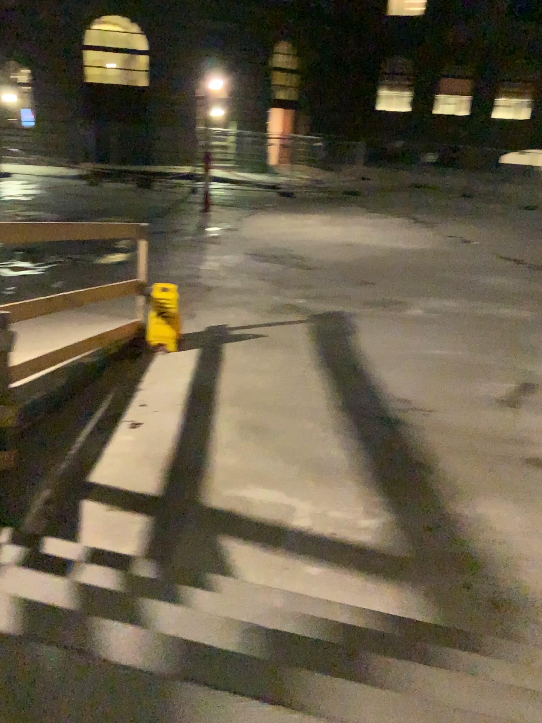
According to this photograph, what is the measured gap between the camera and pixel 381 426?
4684 millimetres

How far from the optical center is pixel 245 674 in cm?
178

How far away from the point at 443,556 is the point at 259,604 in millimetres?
1289

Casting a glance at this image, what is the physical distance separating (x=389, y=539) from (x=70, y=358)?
111 inches

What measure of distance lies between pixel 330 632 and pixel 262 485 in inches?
64.9

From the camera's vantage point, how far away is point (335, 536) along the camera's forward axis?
3.44 meters

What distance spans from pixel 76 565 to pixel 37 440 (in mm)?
1744

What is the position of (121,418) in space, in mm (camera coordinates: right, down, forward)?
(-1132, 491, 4562)

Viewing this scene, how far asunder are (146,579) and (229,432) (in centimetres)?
197

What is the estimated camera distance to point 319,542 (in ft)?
11.1

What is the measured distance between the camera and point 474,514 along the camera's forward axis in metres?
3.71

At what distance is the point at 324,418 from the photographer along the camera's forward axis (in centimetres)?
476

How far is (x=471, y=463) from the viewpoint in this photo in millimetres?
4250

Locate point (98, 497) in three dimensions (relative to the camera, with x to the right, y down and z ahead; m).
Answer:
(-1.04, 0.87, 3.62)

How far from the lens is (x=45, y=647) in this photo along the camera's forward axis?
5.59 ft

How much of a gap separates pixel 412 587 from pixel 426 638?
63 cm

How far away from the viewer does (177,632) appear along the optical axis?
199cm

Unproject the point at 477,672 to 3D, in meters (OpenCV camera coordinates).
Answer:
(0.72, 1.10, 2.07)
